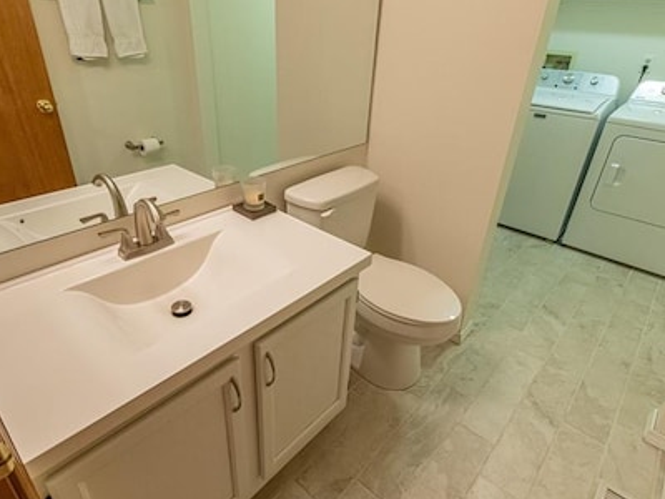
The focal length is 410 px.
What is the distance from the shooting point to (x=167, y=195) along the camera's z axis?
1.35m

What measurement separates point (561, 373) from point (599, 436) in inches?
13.5

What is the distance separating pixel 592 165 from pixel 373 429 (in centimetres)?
227

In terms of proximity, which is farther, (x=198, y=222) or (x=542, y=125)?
(x=542, y=125)

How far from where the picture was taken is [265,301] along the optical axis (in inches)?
41.5

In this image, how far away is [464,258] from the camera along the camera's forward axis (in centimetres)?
198

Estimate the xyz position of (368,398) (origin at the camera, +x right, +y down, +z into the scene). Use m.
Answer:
(0.16, 0.66, 1.86)

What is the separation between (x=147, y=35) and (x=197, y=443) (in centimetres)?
116

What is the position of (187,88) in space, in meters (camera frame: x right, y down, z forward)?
(-0.49, -0.54, 1.36)

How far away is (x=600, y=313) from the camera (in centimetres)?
245

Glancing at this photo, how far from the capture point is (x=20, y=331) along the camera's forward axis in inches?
36.1

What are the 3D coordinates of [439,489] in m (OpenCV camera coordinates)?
(0.38, 0.87, 1.52)

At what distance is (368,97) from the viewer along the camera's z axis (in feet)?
6.40

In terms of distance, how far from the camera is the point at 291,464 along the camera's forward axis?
1.56 metres

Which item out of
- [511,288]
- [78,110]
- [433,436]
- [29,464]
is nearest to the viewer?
[29,464]

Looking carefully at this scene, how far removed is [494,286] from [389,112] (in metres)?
1.35

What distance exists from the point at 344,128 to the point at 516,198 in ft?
5.84

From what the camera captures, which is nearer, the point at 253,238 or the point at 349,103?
the point at 253,238

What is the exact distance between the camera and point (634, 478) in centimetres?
159

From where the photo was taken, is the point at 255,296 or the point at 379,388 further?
the point at 379,388

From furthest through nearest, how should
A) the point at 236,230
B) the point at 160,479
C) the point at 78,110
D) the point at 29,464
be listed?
1. the point at 236,230
2. the point at 78,110
3. the point at 160,479
4. the point at 29,464

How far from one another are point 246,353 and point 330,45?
1399 mm

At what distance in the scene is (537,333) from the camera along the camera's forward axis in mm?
2287
